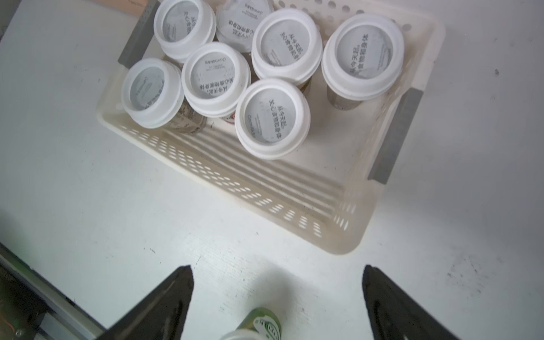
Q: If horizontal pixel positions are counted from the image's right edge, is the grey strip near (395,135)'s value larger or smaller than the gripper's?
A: Smaller
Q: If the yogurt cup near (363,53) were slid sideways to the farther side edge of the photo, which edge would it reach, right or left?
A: Left
